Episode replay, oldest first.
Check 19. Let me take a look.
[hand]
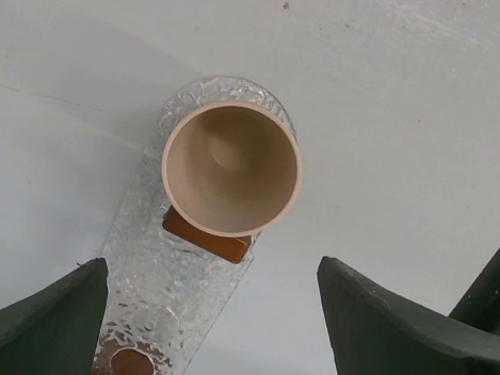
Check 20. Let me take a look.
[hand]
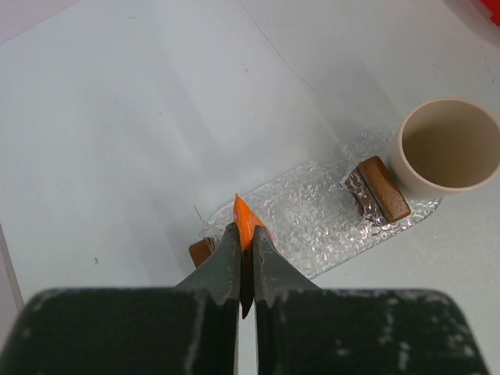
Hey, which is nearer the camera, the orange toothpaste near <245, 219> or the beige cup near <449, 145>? the orange toothpaste
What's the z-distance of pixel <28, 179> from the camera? 0.402 m
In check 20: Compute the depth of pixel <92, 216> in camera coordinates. 0.380 m
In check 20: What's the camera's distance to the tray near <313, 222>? 0.340 m
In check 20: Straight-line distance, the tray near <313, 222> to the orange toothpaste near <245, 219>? 0.222 m
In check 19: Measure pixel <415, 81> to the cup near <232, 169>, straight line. 0.153 m
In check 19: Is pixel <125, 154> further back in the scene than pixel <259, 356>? no
